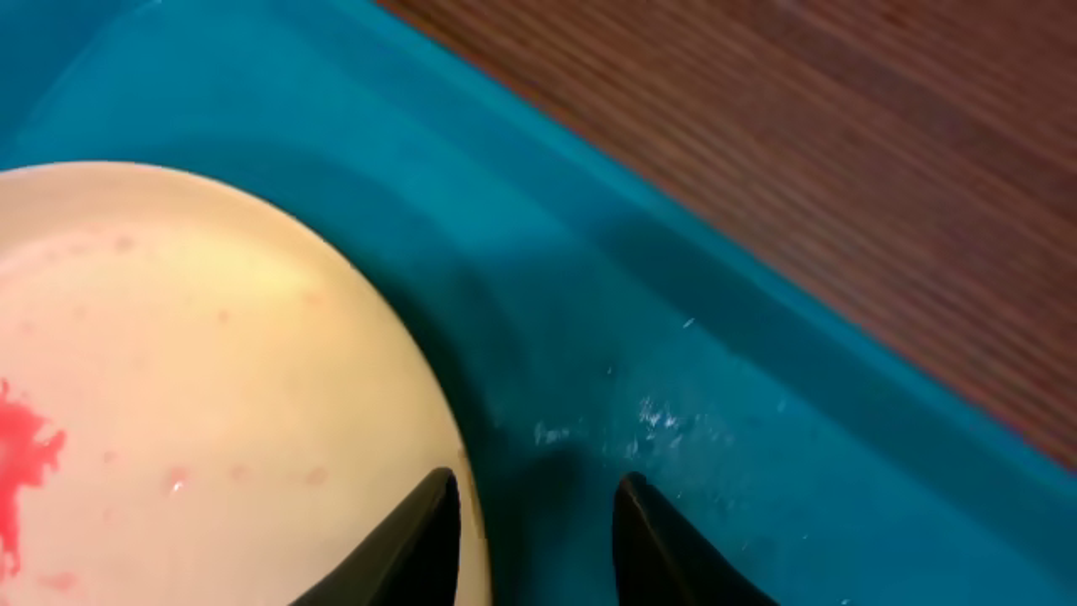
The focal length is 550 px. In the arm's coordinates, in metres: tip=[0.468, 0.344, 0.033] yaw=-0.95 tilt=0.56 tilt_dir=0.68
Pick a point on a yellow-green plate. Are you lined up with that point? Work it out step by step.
Yellow-green plate: pixel (169, 337)
Spot straight below the gripper: (539, 467)
Gap right in the image ≈ -0.095 m
Gap up in the image ≈ 0.030 m
Image right, in the arm's axes = (cos(yaw), sin(yaw)) = (cos(-0.95), sin(-0.95)) = (0.582, -0.813)
Image up, in the arm's axes = (-sin(yaw), cos(yaw)) = (0.813, 0.582)
Move = gap right · image right + gap up · image up = -0.095 · (0.582, -0.813) + 0.030 · (0.813, 0.582) = (-0.031, 0.095) m
Goal = tip + move = (0.468, 0.344) + (-0.031, 0.095) = (0.437, 0.439) m
Distance to move = √((-0.031)² + 0.095²) = 0.100 m
Lined up (within 0.02 m)? 0.100 ≥ 0.02, so no
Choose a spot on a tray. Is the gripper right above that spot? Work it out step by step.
Tray: pixel (675, 419)
Spot straight below the gripper: (539, 467)
Gap right in the image ≈ 0.032 m
Gap up in the image ≈ 0.012 m
Image right, in the arm's axes = (cos(yaw), sin(yaw)) = (cos(-0.95), sin(-0.95)) = (0.582, -0.813)
Image up, in the arm's axes = (-sin(yaw), cos(yaw)) = (0.813, 0.582)
Move = gap right · image right + gap up · image up = 0.032 · (0.582, -0.813) + 0.012 · (0.813, 0.582) = (0.028, -0.019) m
Goal = tip + move = (0.468, 0.344) + (0.028, -0.019) = (0.496, 0.325) m
Distance to move = √(0.028² + (-0.019)²) = 0.034 m
Lined up (within 0.02 m)? 0.034 ≥ 0.02, so no
